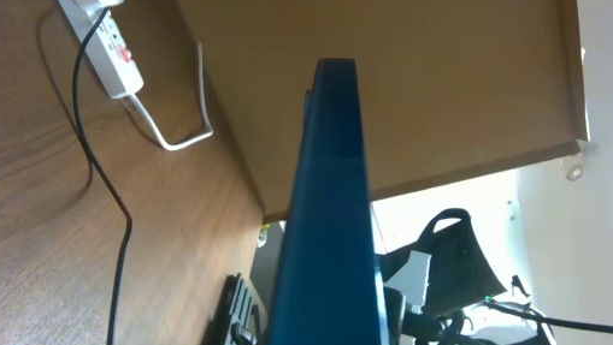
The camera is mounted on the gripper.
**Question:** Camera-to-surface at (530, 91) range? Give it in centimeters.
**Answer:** 81.5cm.

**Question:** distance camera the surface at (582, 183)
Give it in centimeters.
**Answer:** 261.3cm.

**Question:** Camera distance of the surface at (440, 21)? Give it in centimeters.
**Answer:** 77.9cm.

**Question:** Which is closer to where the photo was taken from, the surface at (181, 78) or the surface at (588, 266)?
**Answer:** The surface at (181, 78).

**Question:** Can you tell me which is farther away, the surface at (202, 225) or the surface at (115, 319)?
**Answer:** The surface at (202, 225).

